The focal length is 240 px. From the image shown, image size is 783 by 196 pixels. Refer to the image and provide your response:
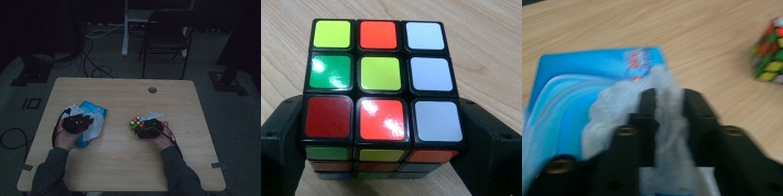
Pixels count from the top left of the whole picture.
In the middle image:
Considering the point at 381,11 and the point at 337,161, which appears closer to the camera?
the point at 337,161

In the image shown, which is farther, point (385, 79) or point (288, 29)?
point (288, 29)

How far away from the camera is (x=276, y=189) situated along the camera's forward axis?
0.06 metres

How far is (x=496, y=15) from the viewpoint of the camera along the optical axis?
0.654ft

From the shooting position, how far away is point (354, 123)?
0.07 meters

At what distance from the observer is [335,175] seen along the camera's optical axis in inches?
4.02

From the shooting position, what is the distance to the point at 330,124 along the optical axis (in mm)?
67

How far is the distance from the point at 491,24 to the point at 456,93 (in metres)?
0.14

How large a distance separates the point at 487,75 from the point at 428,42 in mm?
96

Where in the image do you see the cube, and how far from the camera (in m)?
(380, 75), 0.077 m

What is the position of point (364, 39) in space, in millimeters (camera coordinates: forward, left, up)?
(83, 9, 21)

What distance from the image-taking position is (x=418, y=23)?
8.9 centimetres

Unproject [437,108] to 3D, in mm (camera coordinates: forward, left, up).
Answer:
(75, -14, -3)

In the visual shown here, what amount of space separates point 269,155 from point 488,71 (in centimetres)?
15.1

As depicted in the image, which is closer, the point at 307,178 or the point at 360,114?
the point at 360,114

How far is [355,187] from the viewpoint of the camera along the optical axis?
0.397 feet

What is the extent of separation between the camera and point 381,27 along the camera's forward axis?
87 mm

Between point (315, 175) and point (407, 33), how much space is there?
85 mm
